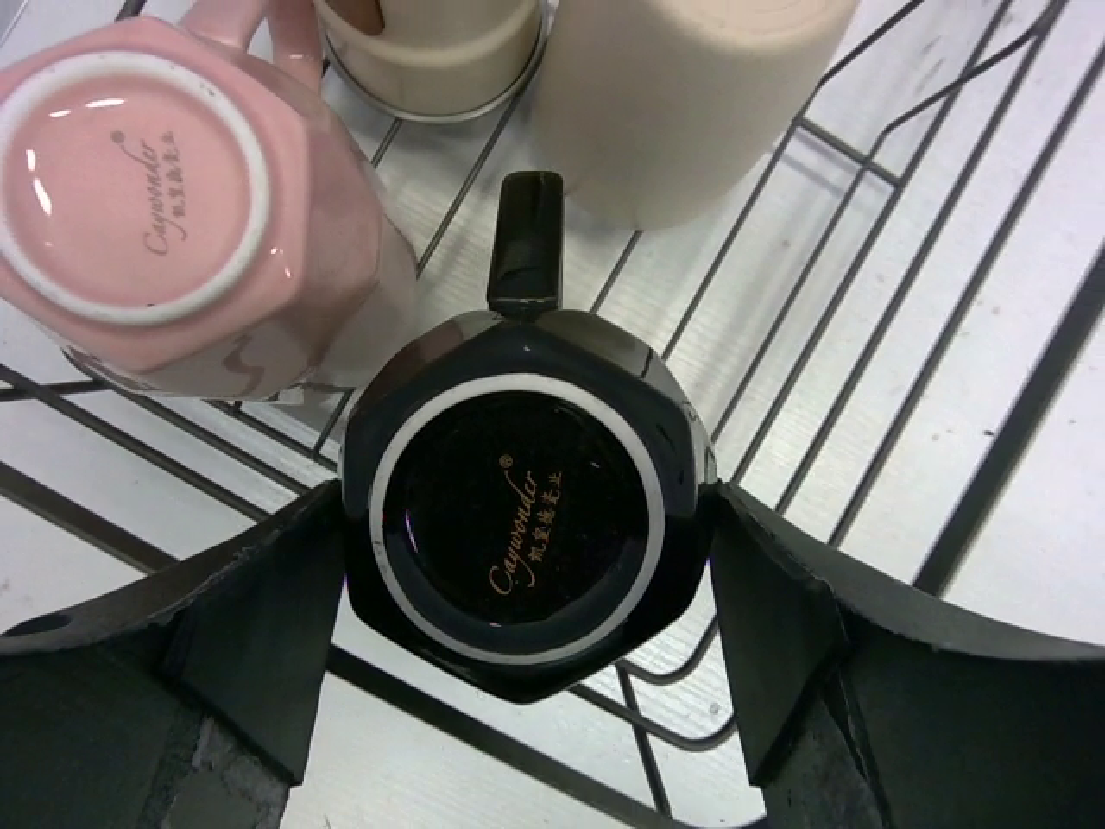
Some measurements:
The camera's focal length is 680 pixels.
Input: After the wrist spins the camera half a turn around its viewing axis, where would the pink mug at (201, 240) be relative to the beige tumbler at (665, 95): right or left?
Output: right
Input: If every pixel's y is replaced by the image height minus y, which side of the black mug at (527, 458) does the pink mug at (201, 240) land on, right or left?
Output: left
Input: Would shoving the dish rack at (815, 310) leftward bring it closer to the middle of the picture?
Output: yes
